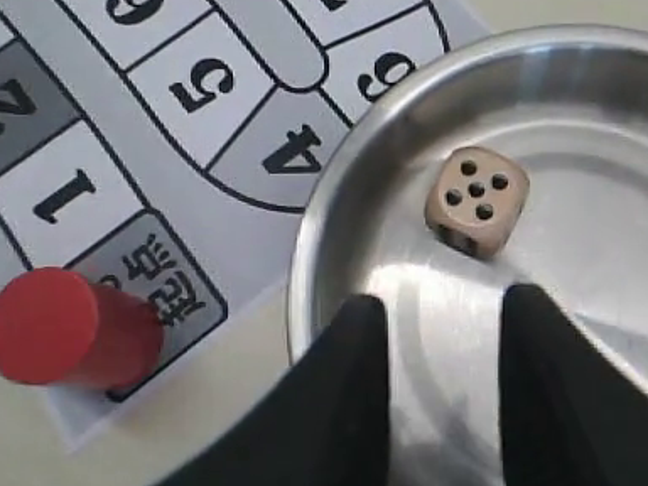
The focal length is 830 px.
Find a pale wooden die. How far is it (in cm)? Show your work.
Pixel: (478, 201)
Edge pixels: (453, 247), (499, 153)
Size in pixels = √((499 − 453)² + (247 − 153)²) = 105 px
Real size ≈ 3.6 cm
Distance from the camera = focal length × real size / size in pixels = 830 × 3.6 / 105 = 28.5 cm
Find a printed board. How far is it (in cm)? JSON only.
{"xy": [75, 5], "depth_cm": 34.2}
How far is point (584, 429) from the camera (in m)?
0.077
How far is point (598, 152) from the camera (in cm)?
30.7
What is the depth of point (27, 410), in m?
0.290
